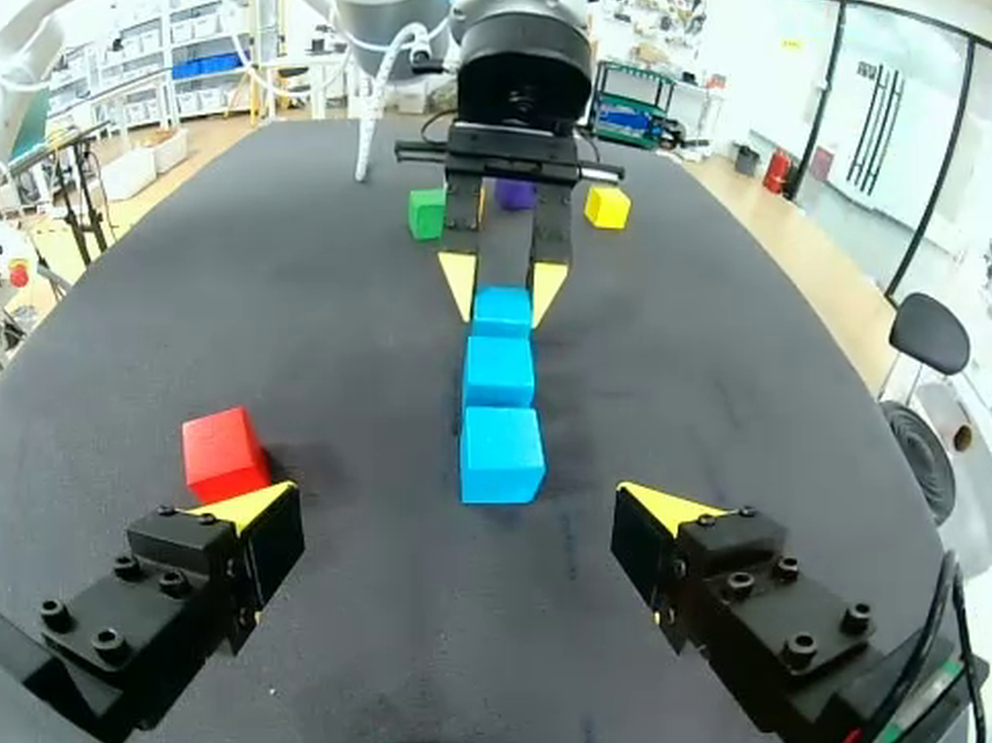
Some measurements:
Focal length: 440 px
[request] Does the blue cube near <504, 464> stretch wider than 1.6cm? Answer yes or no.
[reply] Yes.
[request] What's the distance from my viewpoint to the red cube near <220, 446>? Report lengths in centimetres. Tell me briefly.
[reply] About 14.3cm.
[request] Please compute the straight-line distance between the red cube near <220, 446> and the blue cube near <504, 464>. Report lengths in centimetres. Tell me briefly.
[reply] Just about 10.9cm.
